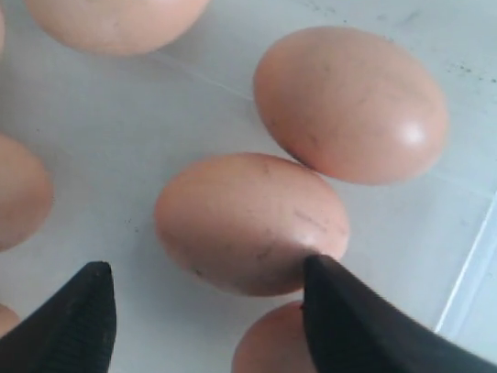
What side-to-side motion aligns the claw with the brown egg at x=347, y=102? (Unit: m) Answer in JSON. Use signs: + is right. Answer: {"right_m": 0.035}
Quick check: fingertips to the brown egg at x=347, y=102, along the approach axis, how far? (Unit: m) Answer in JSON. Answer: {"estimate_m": 0.012}
